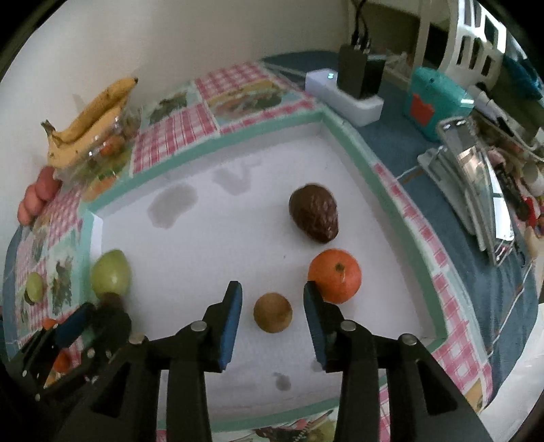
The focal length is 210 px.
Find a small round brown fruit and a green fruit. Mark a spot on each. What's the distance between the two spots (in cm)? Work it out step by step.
Small round brown fruit: at (272, 312), depth ≈ 12.5 cm
Green fruit: at (110, 273), depth ≈ 13.9 cm
Offset in the image plane ≈ 14.1 cm
Depth offset = 13.9 − 12.5 = 1.4 cm
Straight-line distance = √(offset in the image plane² + depth offset²) = √(14.1² + 1.4²) = 14.2 cm
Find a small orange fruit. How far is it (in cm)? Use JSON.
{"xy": [335, 270], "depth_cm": 12.4}
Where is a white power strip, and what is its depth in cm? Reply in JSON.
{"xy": [361, 112], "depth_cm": 20.5}
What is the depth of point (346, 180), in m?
0.18
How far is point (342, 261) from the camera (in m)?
0.13
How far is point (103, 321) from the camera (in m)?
0.10
